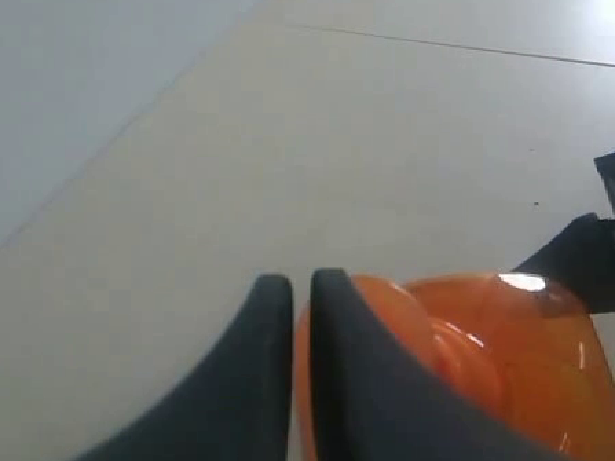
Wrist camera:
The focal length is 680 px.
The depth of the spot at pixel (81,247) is 50.8 centimeters.
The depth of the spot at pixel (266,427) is 7.2 centimeters.
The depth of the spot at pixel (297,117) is 58.1 centimeters.
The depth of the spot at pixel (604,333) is 41.3 centimeters.
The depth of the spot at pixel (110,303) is 47.0 centimeters.
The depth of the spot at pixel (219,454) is 6.4 centimeters.
